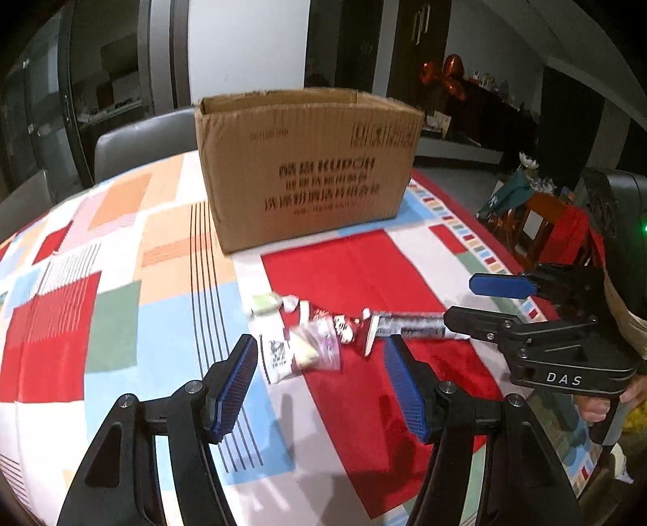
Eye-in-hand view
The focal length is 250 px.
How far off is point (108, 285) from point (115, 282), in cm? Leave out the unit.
1.2

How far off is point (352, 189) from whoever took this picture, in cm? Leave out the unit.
26.1

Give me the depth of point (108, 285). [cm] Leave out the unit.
21.8

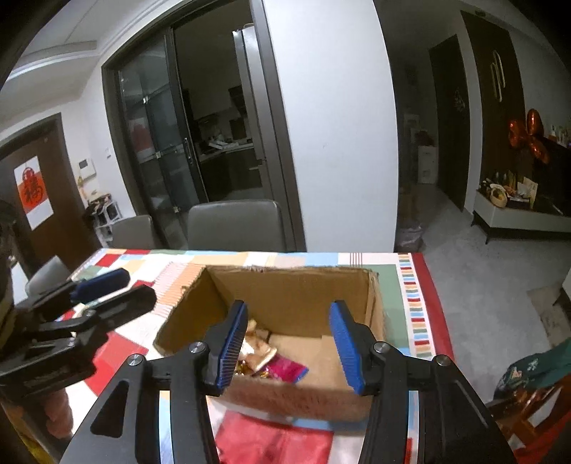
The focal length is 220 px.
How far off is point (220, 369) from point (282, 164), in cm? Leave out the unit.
126.7

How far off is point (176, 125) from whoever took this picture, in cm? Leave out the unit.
129.5

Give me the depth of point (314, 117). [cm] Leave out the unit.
102.6

